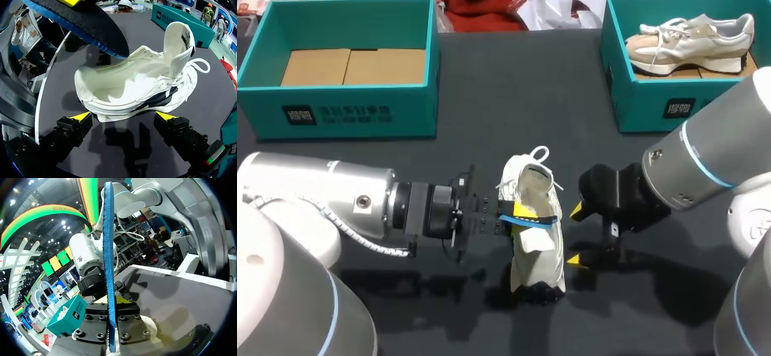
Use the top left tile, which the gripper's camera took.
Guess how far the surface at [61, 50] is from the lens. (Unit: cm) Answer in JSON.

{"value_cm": 37.4}

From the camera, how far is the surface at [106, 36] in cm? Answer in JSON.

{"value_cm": 6.9}

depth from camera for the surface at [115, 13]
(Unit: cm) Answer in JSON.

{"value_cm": 59.9}

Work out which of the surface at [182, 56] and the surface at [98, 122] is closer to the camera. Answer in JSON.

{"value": "surface at [182, 56]"}

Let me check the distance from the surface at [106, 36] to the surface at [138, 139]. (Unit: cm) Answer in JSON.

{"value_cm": 19.1}

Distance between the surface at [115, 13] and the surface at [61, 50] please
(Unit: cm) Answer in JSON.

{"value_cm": 60.8}

